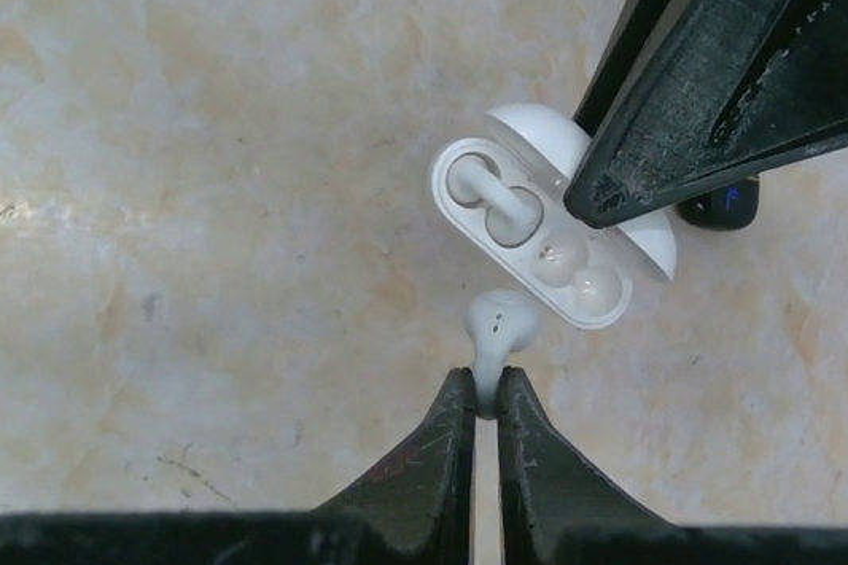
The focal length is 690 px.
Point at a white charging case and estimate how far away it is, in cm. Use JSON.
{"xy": [576, 261], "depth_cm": 18.0}
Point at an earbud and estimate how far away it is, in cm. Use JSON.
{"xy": [501, 312], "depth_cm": 14.3}
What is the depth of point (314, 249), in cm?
29.2
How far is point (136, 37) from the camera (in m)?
0.257
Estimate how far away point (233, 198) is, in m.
0.276
